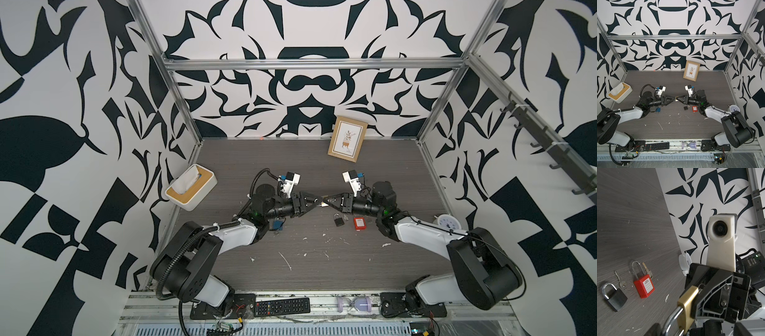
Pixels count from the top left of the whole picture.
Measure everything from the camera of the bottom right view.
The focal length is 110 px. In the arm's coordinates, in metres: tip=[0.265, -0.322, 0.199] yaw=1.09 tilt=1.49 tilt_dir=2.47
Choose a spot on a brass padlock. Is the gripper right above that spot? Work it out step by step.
Brass padlock: at (687, 306)
Spot straight below the gripper: (677, 334)
Gap right in the picture ≈ -0.013 m (as if seen from straight overhead; perspective puts the point's pixel right of the landing spot)
Gap up in the picture ≈ 0.015 m
Picture right, in the arm's axes = (cos(yaw), sin(yaw)) = (cos(1.09), sin(1.09)) = (0.462, 0.887)
Picture up, in the arm's axes = (-sin(yaw), cos(yaw)) = (-0.887, 0.462)
Move = gap right × picture right + gap up × picture up = -0.013 × (0.462, 0.887) + 0.015 × (-0.887, 0.462) = (-0.019, -0.005) m
New position = tip + move = (0.265, -0.322) + (-0.019, -0.005) = (0.246, -0.327) m
Length of the move = √((-0.019)² + (-0.005)²) = 0.01965 m
Lined up (within 0.02 m)? 0.01965 < 0.02, so yes
